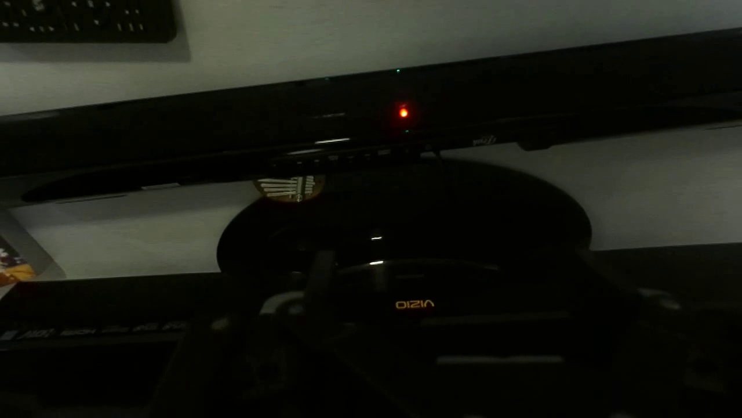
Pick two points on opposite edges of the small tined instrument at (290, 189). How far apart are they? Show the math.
Actual size ≈ 6.3 cm
Endpoints: (259, 191), (322, 187)
Size in pixels = √((322 - 259)² + (191 - 187)²) = 63 px
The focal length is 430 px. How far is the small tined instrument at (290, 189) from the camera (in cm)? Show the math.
Distance from the camera = focal length × actual size / size in pixels = 430 × 6.3 / 63 = 43.0 cm
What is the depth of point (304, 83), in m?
0.338
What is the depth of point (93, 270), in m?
0.493
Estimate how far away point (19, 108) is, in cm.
38.0
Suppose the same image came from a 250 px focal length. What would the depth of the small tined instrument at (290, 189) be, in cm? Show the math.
Distance from the camera = focal length × actual size / size in pixels = 250 × 6.3 / 63 = 25.0 cm
